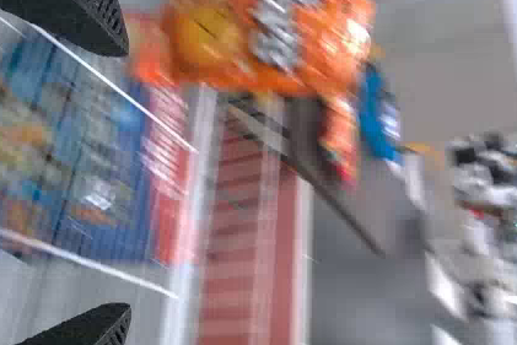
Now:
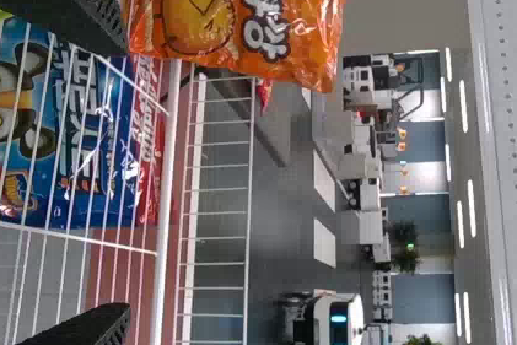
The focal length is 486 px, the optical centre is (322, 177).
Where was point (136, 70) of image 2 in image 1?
[157, 104]
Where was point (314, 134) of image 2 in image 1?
[427, 235]
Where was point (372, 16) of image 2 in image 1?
[464, 98]
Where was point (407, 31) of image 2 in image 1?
[504, 108]
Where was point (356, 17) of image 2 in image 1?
[447, 101]
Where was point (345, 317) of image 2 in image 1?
out of view
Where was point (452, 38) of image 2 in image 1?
out of view
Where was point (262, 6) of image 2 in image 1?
[272, 21]
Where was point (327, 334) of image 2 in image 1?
out of view
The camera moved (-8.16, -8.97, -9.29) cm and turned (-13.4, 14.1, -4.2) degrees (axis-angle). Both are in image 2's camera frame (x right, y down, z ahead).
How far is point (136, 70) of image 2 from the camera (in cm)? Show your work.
In image 1: (157, 104)
Lens distortion: small
Corrected for the turn = (157, 104) rotated by (13.4, -14.1, 4.2) degrees = (0, -58)
Shift in x = 0 − 136 = -136 px
Pixels from centre = 0 − 322 = -322 px
Depth = (focal length × move right − pixels from centre × move ahead) / shift = (486 × (-8.16) − (-322) × (-9.29)) / (-136) = (-3965.76 − 2991.38) / (-136) = -6957.14 / (-136) = 51.2 cm
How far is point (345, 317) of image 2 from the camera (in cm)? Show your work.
In image 1: out of view, so can't triangulate
Depth by eye ≈ 417.3 cm
